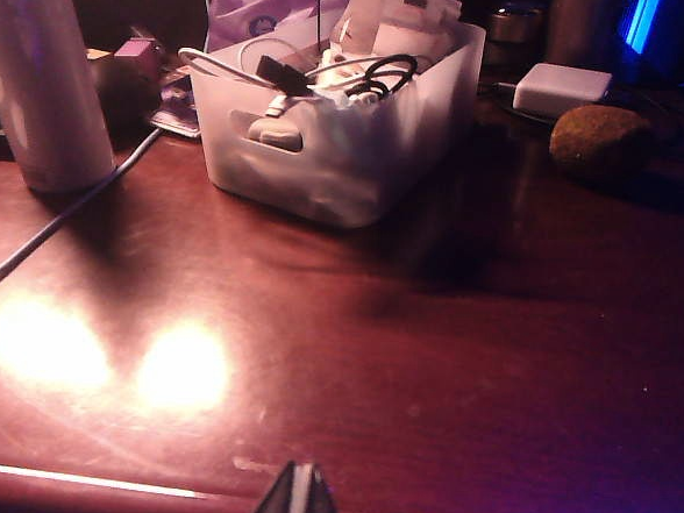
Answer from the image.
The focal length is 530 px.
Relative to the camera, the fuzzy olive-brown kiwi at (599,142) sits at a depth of 372 millimetres.
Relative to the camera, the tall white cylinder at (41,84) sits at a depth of 349 millimetres.
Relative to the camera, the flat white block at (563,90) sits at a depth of 487 millimetres.
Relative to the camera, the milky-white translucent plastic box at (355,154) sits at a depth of 324 millimetres.
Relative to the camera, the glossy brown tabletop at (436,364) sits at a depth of 259 millimetres.
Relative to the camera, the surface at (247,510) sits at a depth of 204 millimetres.
